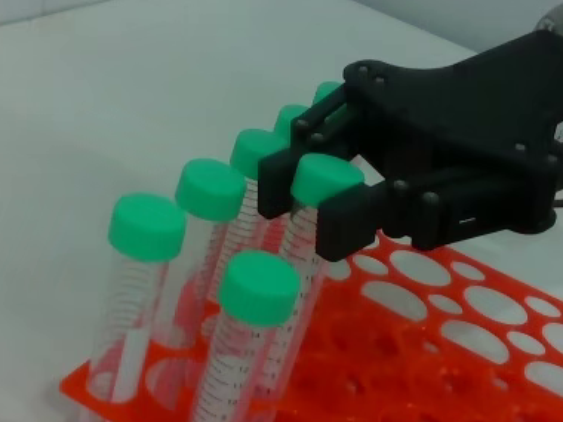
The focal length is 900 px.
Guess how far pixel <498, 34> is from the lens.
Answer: Estimated at 932mm.
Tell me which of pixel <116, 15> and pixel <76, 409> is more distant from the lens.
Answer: Pixel <116, 15> is deeper.
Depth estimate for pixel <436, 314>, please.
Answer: 382mm, roughly.
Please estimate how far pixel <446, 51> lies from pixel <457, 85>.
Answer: Estimated: 601mm.
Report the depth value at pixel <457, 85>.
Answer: That's 322mm.
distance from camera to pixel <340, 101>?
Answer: About 316mm.
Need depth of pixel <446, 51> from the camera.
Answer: About 904mm from the camera.
